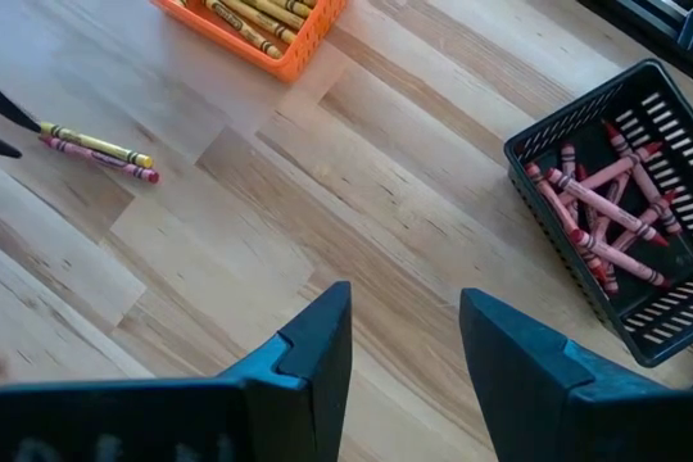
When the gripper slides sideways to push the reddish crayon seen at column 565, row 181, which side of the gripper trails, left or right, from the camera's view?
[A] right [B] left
B
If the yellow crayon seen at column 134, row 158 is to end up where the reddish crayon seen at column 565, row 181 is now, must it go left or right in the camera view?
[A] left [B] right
B
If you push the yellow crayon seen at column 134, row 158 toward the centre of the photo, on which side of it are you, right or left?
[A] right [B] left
B
